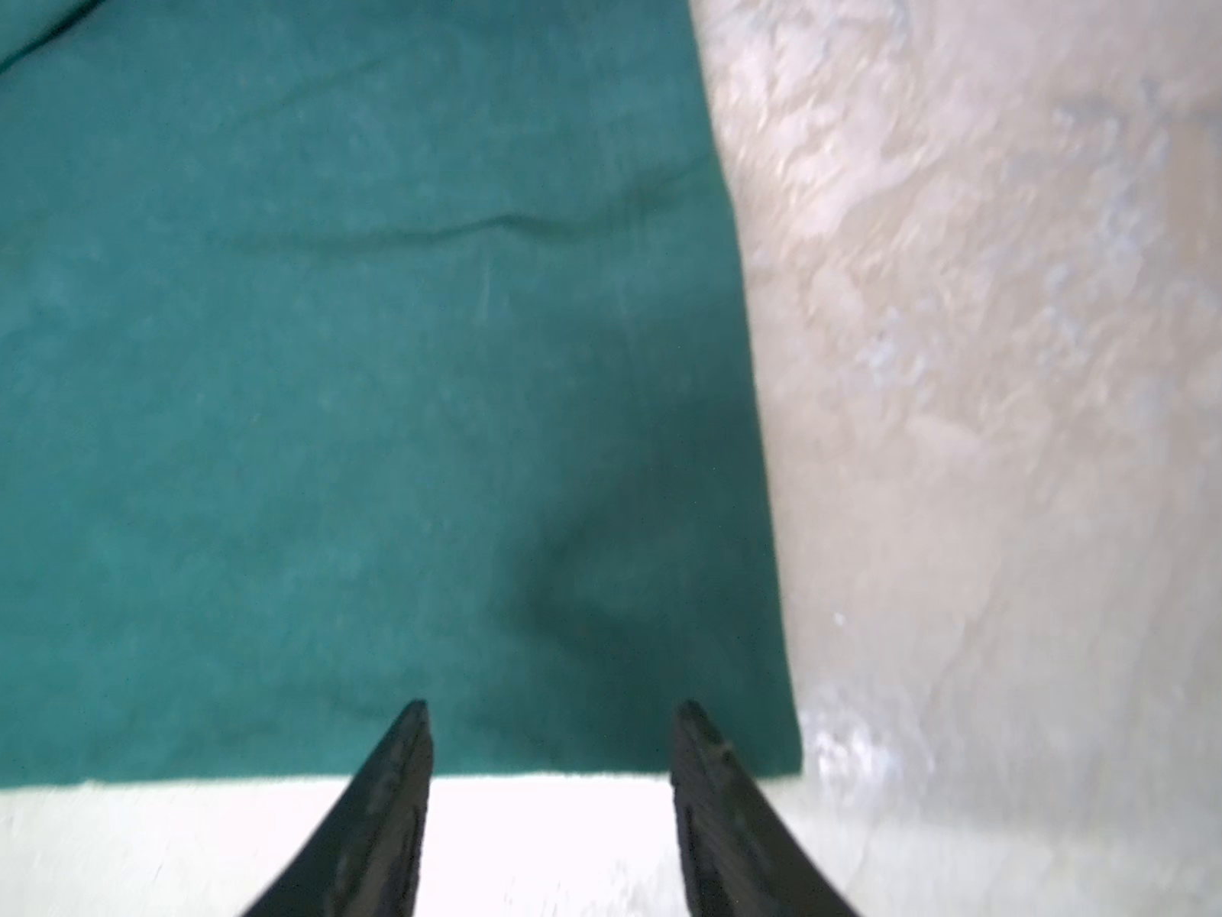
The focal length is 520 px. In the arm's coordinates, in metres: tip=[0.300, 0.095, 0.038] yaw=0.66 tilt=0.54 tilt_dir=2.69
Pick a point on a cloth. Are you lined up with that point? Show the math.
Cloth: pixel (294, 431)
Where the gripper would land: (577, 684)
Error right in the image ≈ -0.072 m
Error up in the image ≈ 0.057 m
Image right, in the arm's axes = (cos(yaw), sin(yaw)) = (cos(0.66), sin(0.66)) = (0.790, 0.613)
Image up, in the arm's axes = (-sin(yaw), cos(yaw)) = (-0.613, 0.790)
Move = error right · image right + error up · image up = -0.072 · (0.790, 0.613) + 0.057 · (-0.613, 0.790) = (-0.092, 0.001) m
Target = tip + move = (0.300, 0.095) + (-0.092, 0.001) = (0.208, 0.096) m
Length of the move = √((-0.092)² + 0.001²) = 0.092 m
Lined up (within 0.02 m)? 0.092 ≥ 0.02, so no
